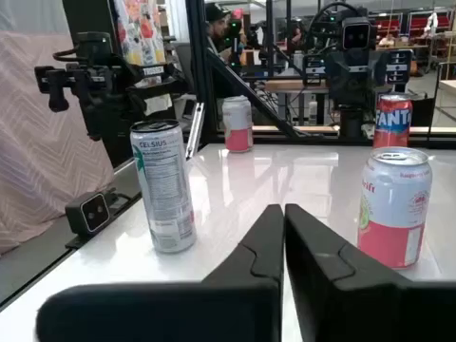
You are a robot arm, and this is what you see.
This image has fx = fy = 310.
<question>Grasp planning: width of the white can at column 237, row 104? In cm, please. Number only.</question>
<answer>6.1</answer>
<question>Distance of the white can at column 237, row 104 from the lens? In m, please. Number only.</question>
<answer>0.691</answer>
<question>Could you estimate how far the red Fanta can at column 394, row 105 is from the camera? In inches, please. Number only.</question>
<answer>23.0</answer>
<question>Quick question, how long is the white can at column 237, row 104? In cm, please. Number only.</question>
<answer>12.3</answer>
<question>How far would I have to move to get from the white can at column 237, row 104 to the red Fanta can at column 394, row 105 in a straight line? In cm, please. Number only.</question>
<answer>32.5</answer>
